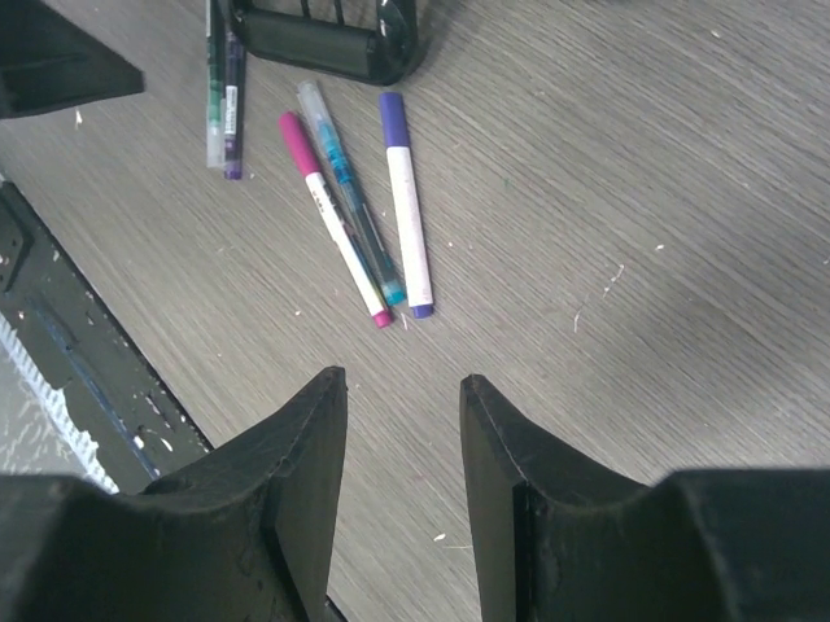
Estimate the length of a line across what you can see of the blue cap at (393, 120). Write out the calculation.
Real span ≈ 2.9 cm
Edges: (390, 92), (397, 146)
Span in pixels = sqrt((397 - 390)^2 + (146 - 92)^2) = 54 px
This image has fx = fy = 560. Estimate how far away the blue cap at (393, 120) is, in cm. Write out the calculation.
Depth = focal length * real span / span in pixels = 560 * 2.9 / 54 = 30.1 cm
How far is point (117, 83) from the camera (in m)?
0.32
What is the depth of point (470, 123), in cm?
28.9
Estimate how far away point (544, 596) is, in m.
0.06
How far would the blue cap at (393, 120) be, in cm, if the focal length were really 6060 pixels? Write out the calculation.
Depth = focal length * real span / span in pixels = 6060 * 2.9 / 54 = 325.4 cm
